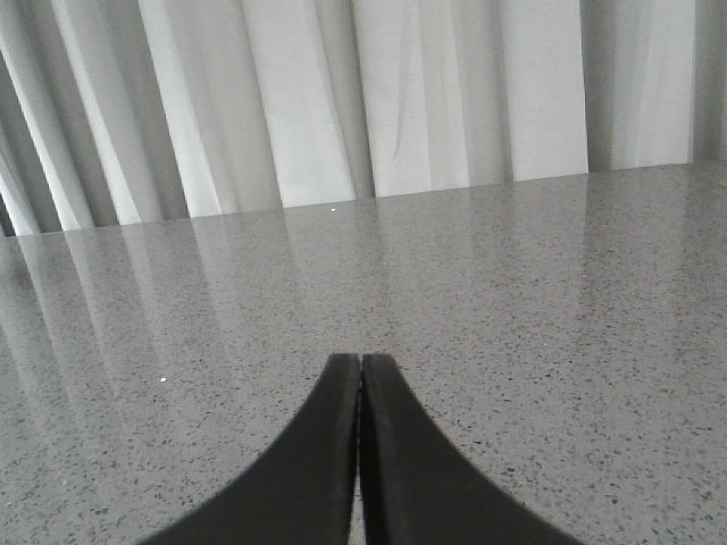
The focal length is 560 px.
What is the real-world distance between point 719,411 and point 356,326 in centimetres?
23.1

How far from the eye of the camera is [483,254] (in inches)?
20.58

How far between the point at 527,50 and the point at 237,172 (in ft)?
1.314

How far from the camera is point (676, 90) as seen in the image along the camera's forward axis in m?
0.681

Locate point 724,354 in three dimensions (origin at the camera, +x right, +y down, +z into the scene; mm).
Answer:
(215, 56, 333)

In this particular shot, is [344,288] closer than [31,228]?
Yes

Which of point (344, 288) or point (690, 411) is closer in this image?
point (690, 411)

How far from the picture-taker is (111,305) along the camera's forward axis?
523mm

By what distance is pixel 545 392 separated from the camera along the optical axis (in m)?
0.320

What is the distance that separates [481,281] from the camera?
470 millimetres

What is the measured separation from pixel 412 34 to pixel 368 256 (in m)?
0.291

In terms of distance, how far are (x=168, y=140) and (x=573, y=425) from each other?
644mm

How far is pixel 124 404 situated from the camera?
1.189ft

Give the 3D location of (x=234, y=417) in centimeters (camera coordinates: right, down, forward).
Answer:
(-7.5, 9.4, 33.5)

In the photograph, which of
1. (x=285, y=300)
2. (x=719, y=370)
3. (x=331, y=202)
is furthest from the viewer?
(x=331, y=202)

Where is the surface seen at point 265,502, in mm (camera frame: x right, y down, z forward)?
(-11, 28, 64)

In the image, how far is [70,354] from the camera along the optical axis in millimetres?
440

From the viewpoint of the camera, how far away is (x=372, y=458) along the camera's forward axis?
0.285ft

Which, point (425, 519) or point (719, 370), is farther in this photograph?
point (719, 370)

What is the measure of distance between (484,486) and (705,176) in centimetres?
71.6

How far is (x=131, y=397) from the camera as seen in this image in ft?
1.210

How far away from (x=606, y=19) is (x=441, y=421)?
578 mm

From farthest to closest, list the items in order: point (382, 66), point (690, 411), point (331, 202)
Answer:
1. point (331, 202)
2. point (382, 66)
3. point (690, 411)
